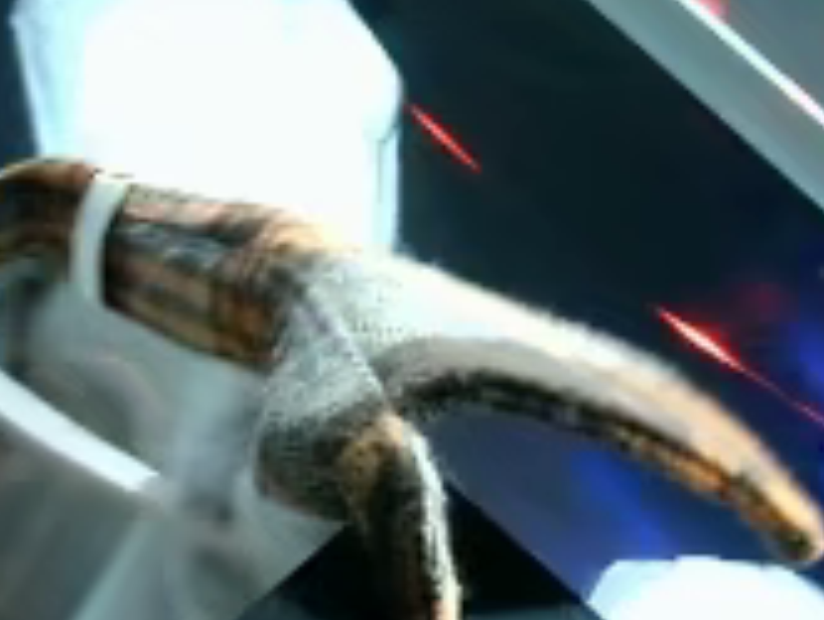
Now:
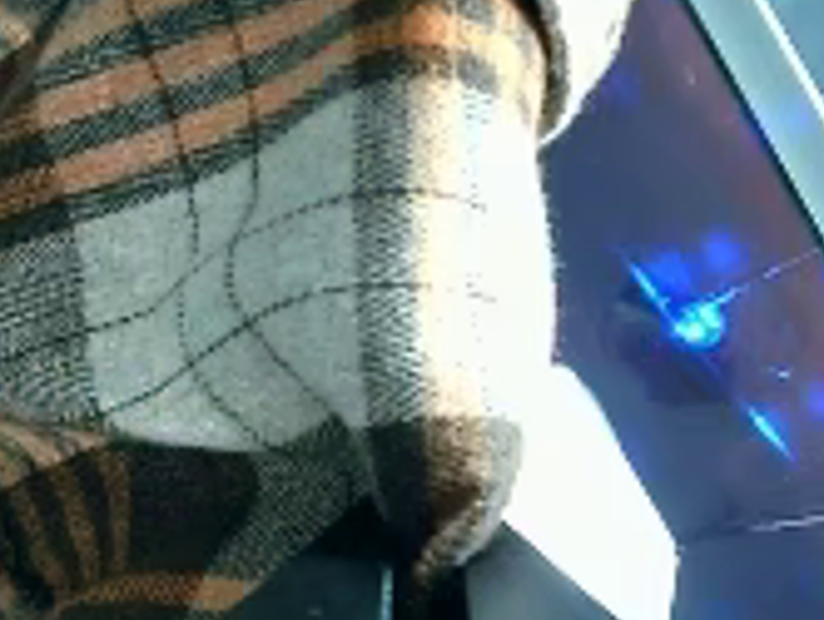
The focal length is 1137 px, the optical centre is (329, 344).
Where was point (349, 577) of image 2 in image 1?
on the gripper
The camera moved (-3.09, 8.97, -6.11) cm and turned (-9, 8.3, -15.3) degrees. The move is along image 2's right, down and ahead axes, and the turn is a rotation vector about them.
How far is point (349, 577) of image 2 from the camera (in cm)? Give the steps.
Match in image 1: it moves with the camera, so can't triangulate
Depth ≈ 13.2 cm
